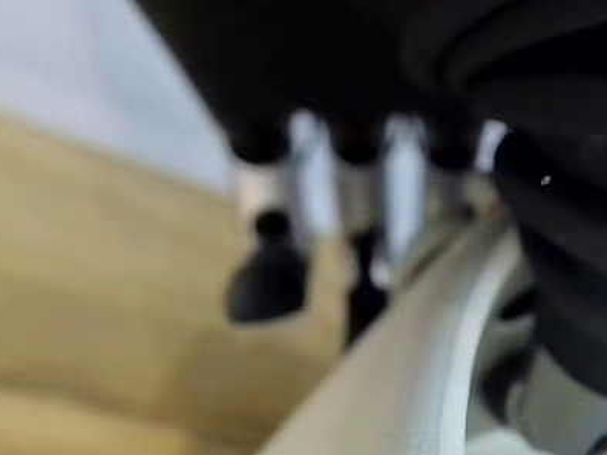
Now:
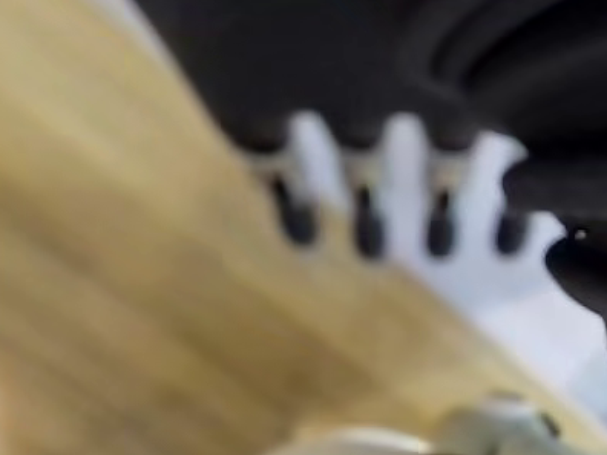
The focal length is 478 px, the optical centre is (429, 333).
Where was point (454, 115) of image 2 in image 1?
on the gripper
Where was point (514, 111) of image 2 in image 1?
on the gripper
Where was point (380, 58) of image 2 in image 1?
on the gripper
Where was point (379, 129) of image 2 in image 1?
on the gripper
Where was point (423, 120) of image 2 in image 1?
on the gripper
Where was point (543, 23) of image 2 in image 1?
on the gripper
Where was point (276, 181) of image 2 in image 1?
on the gripper
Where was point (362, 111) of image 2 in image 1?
on the gripper
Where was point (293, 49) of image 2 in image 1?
on the gripper
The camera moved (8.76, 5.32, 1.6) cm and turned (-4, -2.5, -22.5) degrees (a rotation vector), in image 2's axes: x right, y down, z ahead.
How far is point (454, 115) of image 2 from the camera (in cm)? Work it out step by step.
Same point in image 1: it moves with the camera, so can't triangulate
Estimated depth ≈ 10.1 cm
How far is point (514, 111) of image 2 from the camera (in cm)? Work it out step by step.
Same point in image 1: it moves with the camera, so can't triangulate
Estimated depth ≈ 7.1 cm
